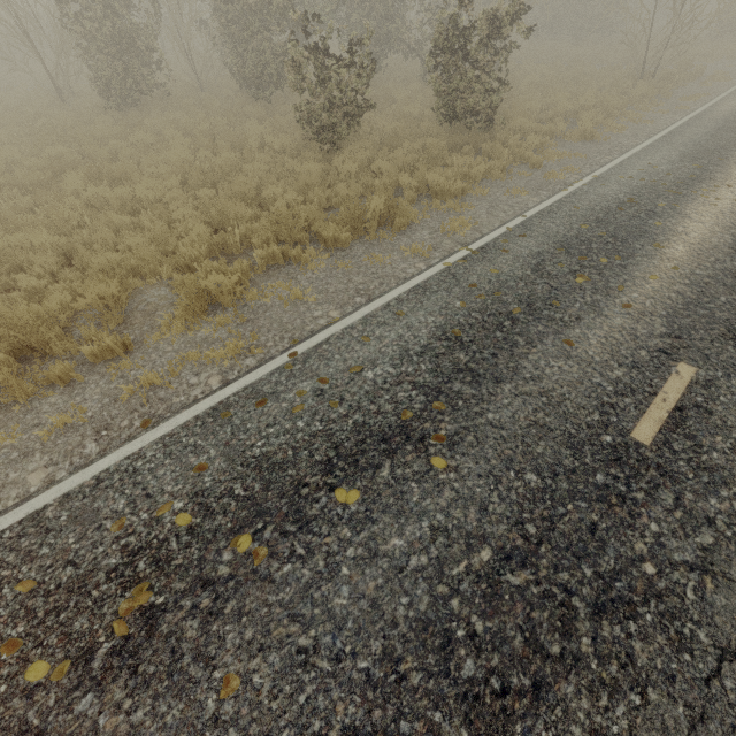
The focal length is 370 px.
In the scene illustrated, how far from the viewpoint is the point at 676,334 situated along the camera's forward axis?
15.6ft

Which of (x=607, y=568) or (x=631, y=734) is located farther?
(x=607, y=568)

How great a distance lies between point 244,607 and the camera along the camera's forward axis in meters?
2.79

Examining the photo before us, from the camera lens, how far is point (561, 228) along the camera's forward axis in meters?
7.02

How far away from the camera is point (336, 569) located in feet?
9.67

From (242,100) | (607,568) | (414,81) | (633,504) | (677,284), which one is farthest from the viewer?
(414,81)

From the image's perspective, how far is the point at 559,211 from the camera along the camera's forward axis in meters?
7.61

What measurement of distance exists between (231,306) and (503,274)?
440 centimetres

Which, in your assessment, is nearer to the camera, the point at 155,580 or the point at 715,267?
the point at 155,580

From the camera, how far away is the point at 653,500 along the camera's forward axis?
3256mm

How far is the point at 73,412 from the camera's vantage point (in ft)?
14.7

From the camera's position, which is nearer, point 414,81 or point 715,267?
point 715,267

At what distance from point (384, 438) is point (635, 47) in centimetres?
2257

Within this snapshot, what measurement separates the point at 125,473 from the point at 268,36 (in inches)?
620

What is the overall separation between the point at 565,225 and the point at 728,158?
6303 millimetres

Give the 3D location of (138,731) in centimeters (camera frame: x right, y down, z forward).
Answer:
(-145, 230, 233)

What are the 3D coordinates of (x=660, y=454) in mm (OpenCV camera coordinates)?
(2835, 841, 3564)

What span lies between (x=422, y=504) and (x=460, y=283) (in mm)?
3743

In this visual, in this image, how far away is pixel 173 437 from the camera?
13.1 feet

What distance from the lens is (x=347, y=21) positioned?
17453 millimetres

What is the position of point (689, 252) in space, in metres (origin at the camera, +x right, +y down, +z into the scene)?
(5.38, -1.94, 6.16)

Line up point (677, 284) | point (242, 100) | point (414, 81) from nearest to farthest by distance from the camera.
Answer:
1. point (677, 284)
2. point (242, 100)
3. point (414, 81)

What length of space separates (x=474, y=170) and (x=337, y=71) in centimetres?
419
